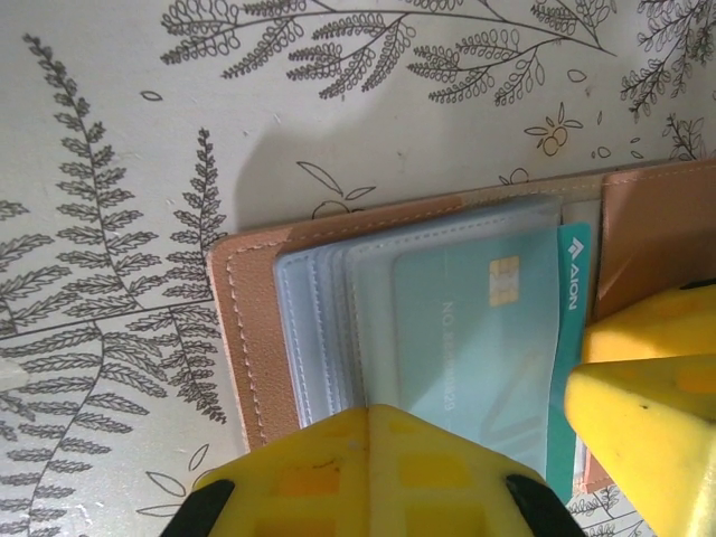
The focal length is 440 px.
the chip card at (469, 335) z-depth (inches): 4
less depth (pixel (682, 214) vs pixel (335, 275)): pixel (335, 275)
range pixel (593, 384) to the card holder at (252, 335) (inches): 3
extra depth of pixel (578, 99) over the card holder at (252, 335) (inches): 1
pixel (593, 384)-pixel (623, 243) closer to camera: pixel (593, 384)
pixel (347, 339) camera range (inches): 4
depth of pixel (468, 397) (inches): 4
